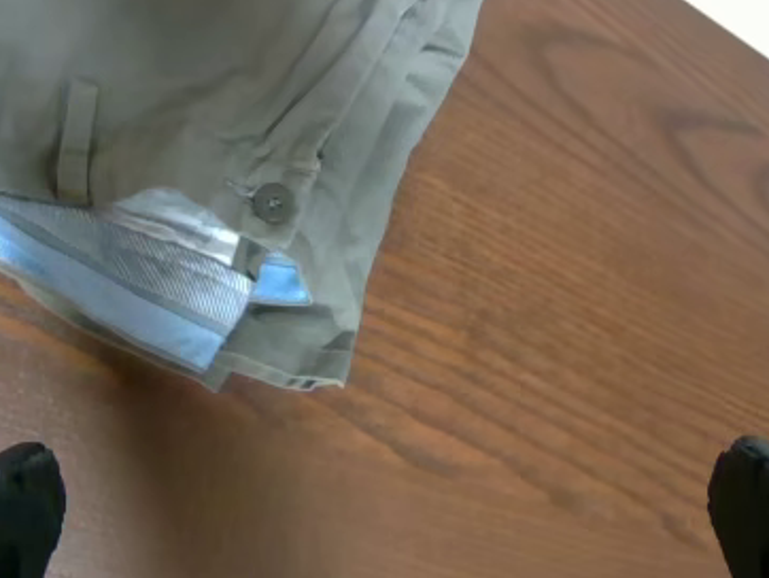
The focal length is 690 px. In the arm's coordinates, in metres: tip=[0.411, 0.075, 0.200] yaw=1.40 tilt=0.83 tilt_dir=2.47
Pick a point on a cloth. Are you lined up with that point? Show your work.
Cloth: pixel (83, 62)
Spot straight below the gripper: (145, 428)
Error right in the image ≈ -0.040 m
Error up in the image ≈ 0.137 m
Image right, in the arm's axes = (cos(yaw), sin(yaw)) = (cos(1.40), sin(1.40)) = (0.170, 0.985)
Image up, in the arm's axes = (-sin(yaw), cos(yaw)) = (-0.985, 0.170)
Move = error right × image right + error up × image up = -0.040 × (0.170, 0.985) + 0.137 × (-0.985, 0.170) = (-0.142, -0.016) m
Goal = tip + move = (0.411, 0.075) + (-0.142, -0.016) = (0.269, 0.059) m
Distance to move = √((-0.142)² + (-0.016)²) = 0.143 m
Lined up (within 0.02 m)? 0.143 ≥ 0.02, so no
